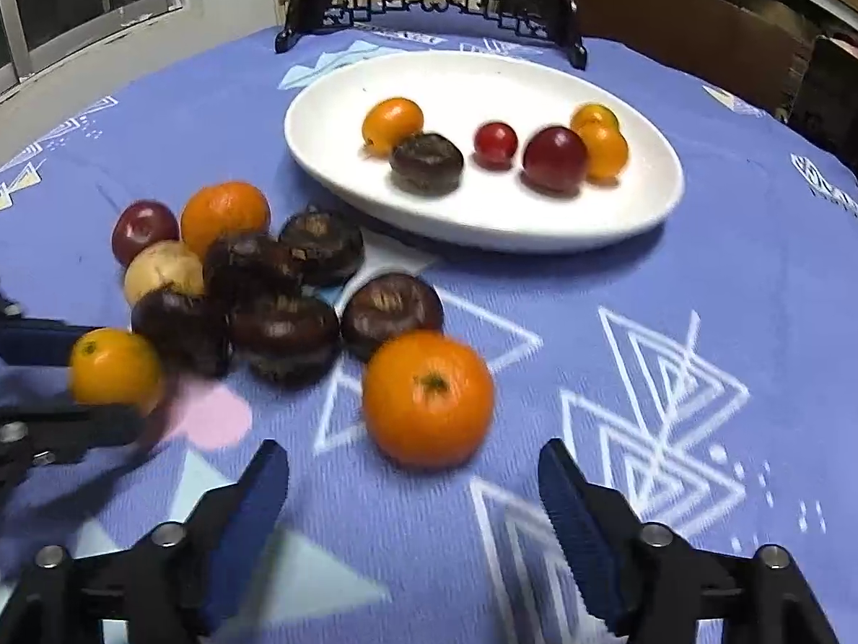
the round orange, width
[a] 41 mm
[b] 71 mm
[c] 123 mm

[a]

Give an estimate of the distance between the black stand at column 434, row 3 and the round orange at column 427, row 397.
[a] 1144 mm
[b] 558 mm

[b]

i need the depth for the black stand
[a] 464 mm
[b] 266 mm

[a]

